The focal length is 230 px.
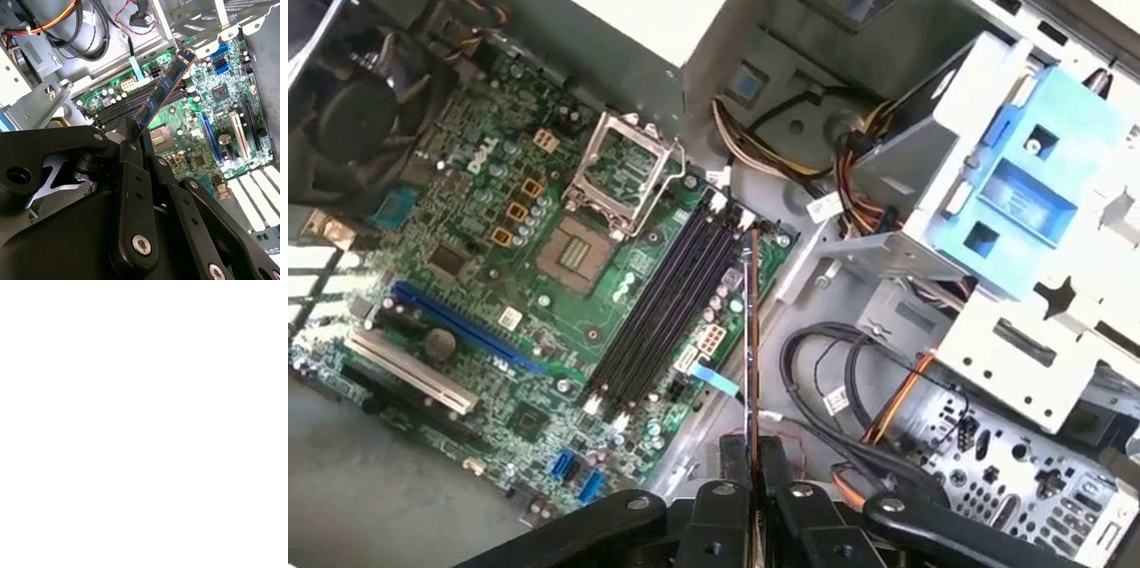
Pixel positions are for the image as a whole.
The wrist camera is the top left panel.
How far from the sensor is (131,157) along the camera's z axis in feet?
0.350

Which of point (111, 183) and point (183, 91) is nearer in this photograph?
point (111, 183)

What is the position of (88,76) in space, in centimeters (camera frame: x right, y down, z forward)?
(-7.3, -9.1, 32.5)

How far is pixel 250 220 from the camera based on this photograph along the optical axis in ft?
1.112

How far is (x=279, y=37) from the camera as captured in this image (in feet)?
0.774

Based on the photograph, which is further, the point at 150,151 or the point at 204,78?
the point at 204,78

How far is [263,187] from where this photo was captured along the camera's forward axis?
0.375 m

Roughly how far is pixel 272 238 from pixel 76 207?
320 millimetres

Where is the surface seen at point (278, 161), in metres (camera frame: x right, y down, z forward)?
(0.228, 0.035, 0.396)

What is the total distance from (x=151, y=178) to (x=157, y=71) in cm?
23.8

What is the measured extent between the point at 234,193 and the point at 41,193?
36.5 centimetres

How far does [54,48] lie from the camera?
26.6 cm

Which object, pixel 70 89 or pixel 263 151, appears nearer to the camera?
pixel 70 89

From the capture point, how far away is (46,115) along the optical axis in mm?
246

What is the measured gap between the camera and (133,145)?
4.72 inches

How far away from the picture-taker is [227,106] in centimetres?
35.1

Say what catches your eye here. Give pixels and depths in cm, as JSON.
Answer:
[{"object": "ram", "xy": [163, 89], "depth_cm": 13.9}]

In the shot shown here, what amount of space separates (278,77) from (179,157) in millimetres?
176
